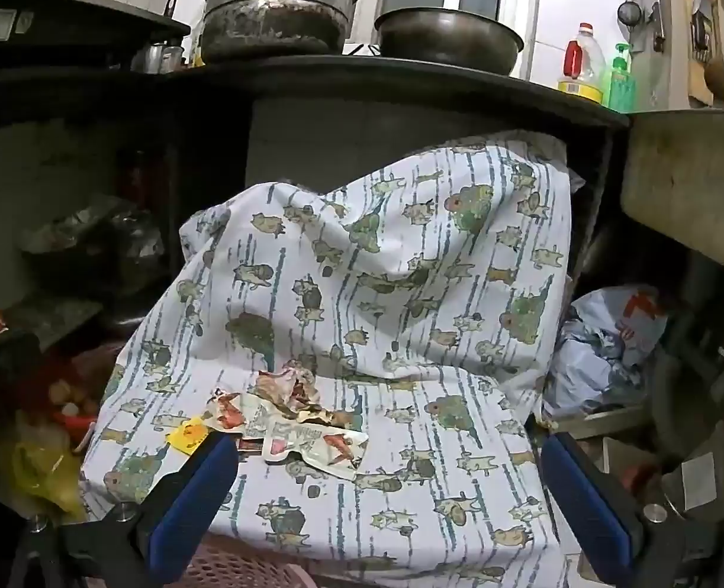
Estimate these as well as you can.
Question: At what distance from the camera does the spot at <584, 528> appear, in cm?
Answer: Roughly 6.5 centimetres.

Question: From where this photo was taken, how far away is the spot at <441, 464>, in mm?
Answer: Estimated at 382 millimetres.

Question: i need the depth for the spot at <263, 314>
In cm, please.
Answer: Close to 45.3 centimetres.

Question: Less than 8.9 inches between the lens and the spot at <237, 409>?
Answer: No

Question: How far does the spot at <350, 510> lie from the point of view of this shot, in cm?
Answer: I'd say 31.2 centimetres.

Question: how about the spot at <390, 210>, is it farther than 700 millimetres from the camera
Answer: No

